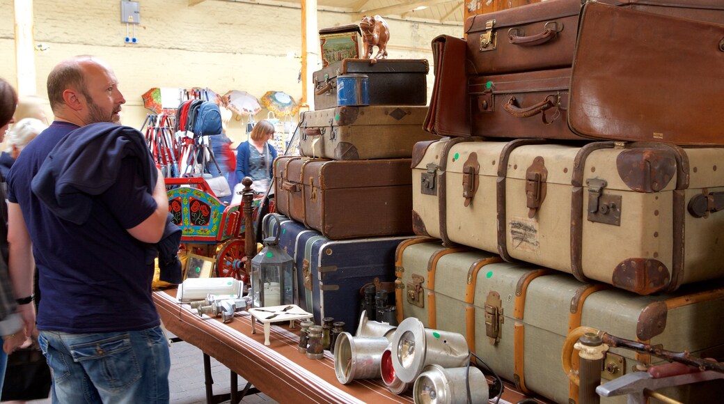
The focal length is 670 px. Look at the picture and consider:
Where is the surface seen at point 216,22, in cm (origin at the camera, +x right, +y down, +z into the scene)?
(-316, -390, 1455)

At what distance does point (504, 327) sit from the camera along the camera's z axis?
230cm

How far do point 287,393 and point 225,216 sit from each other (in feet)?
5.86

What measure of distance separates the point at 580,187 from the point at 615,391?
0.67m

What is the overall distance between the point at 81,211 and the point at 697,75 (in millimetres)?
1970

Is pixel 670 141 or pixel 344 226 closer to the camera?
pixel 670 141

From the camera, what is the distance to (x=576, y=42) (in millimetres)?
2039

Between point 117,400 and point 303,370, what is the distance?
2.41 feet

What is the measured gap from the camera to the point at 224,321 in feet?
11.1

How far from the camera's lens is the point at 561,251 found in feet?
6.97

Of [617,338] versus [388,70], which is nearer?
[617,338]

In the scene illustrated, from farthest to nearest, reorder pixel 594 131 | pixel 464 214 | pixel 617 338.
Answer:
1. pixel 464 214
2. pixel 594 131
3. pixel 617 338

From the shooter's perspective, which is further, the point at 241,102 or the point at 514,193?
the point at 241,102

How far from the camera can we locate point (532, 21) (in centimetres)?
240

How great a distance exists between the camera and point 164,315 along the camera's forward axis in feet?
12.7

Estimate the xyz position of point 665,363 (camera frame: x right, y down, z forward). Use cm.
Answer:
(80, 43, 177)

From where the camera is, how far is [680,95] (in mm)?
2080

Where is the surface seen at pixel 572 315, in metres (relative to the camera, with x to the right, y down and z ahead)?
(0.63, 0.34, 2.00)

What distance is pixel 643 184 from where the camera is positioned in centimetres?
181

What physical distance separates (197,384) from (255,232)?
1.61 m

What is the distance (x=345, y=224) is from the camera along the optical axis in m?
3.11

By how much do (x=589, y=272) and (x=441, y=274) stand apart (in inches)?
27.7

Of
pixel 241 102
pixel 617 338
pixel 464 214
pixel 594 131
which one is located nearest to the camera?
pixel 617 338
